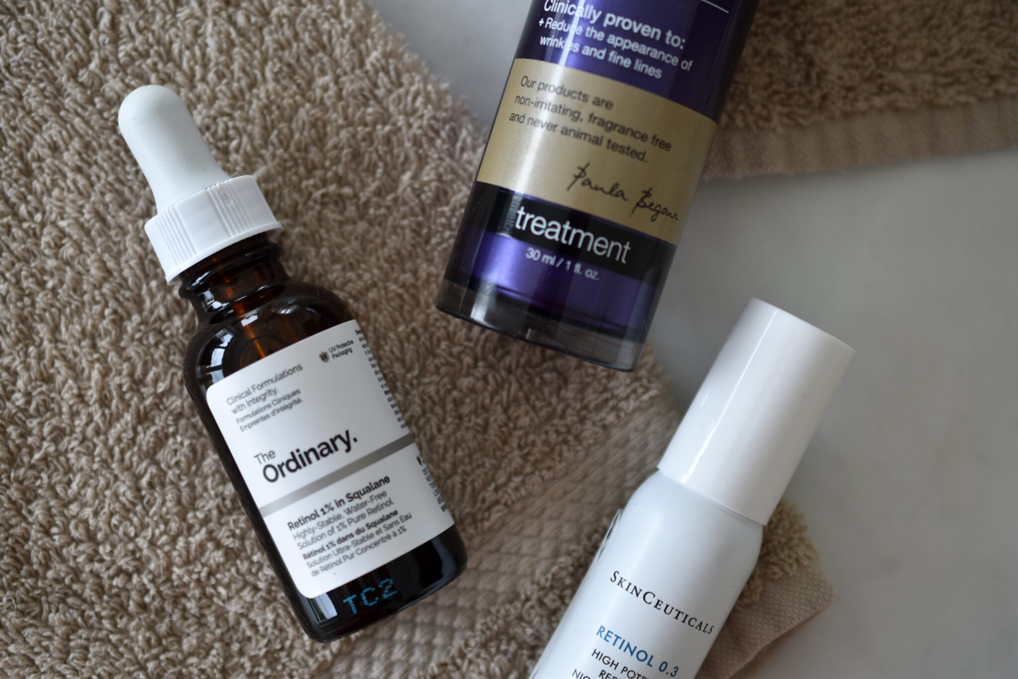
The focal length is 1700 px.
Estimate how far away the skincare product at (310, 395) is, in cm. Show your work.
Edge pixels: (143, 85), (394, 612)
Actual size: about 10.5 cm
Size in the image = sqrt((394 - 143)^2 + (612 - 85)^2) = 584 px
Distance from the camera = focal length * actual size / size in the image = 1700 * 10.5 / 584 = 30.6 cm
